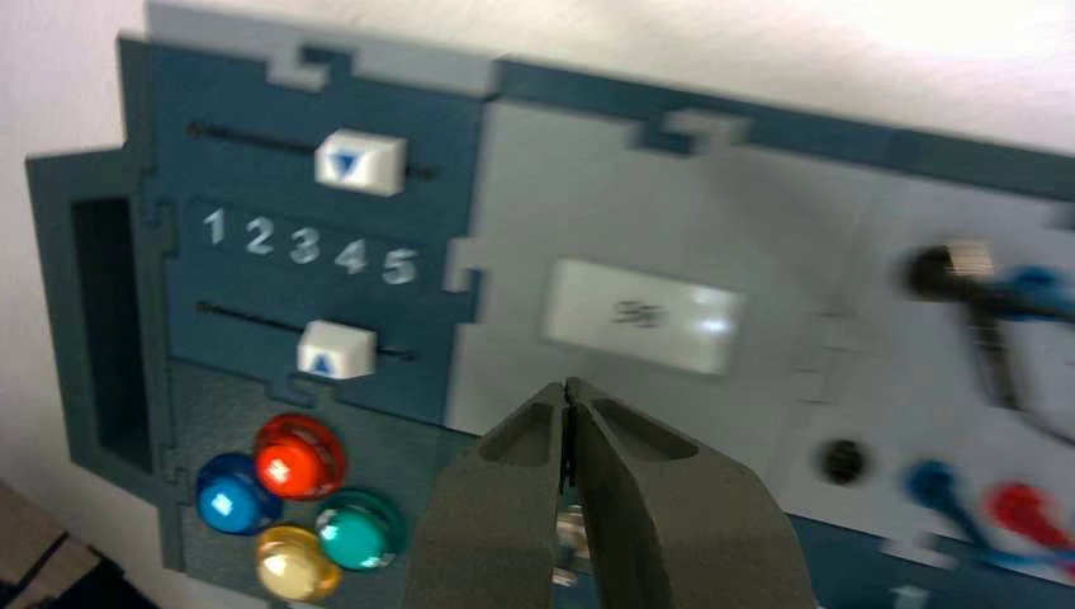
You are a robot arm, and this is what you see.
### Any idea how wide the red button at (301, 462) is? Answer in a sentence.
In reality, the red button at (301, 462) is 2.9 cm wide.

### What depth does the camera see the red button at (301, 462) at? Answer in a sentence.
From the lens, the red button at (301, 462) is about 17.8 cm away.

